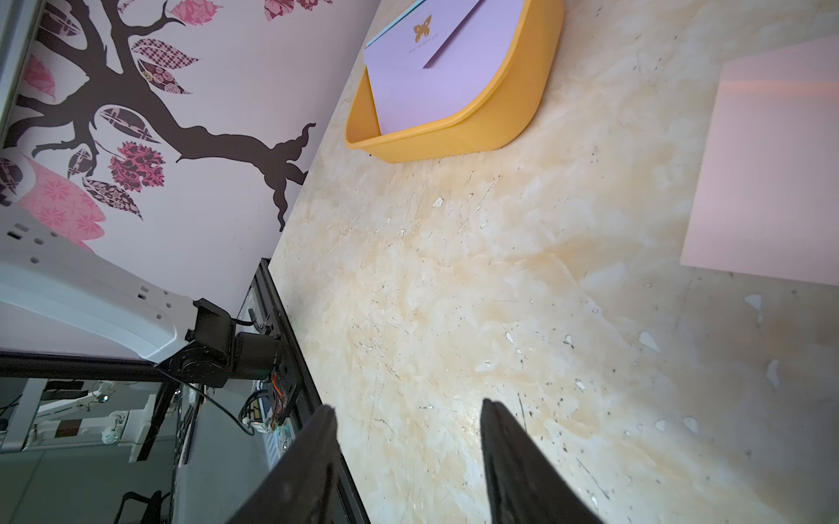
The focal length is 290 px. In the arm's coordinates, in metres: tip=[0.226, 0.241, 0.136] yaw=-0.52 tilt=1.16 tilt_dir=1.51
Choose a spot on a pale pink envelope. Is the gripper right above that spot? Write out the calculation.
Pale pink envelope: pixel (747, 241)
Where the gripper would land: (564, 422)
Offset right in the picture ≈ 0.102 m
Offset up in the picture ≈ 0.070 m
Picture right, in the arm's axes = (cos(yaw), sin(yaw)) = (cos(-0.52), sin(-0.52)) = (0.868, -0.497)
Picture up, in the arm's axes = (-sin(yaw), cos(yaw)) = (0.497, 0.868)
Move = offset right × picture right + offset up × picture up = 0.102 × (0.868, -0.497) + 0.070 × (0.497, 0.868) = (0.123, 0.010) m
Target = tip + move = (0.226, 0.241) + (0.123, 0.010) = (0.349, 0.251) m
Distance to move = √(0.123² + 0.010²) = 0.123 m
Lined up (within 0.02 m)? 0.123 ≥ 0.02, so no
